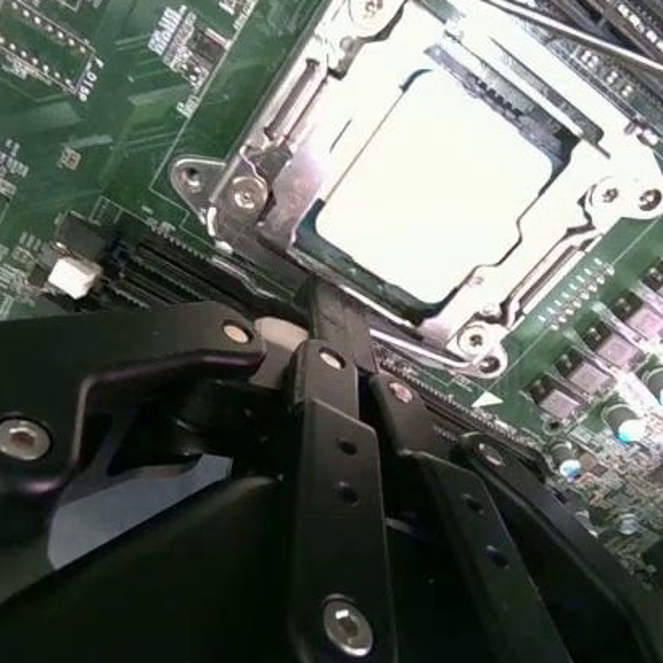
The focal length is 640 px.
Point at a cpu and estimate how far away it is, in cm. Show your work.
Position in the image: (438, 177)
Edge pixels: (380, 277), (499, 113)
Size in the image = sqrt((499 - 380)^2 + (277 - 113)^2) = 203 px
Actual size ≈ 4.5 cm
Depth = focal length * actual size / size in the image = 640 * 4.5 / 203 = 14.2 cm
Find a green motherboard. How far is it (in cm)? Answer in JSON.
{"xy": [71, 144], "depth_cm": 14.6}
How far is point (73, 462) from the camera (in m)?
0.072
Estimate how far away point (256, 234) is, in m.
0.153
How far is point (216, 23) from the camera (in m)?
0.133
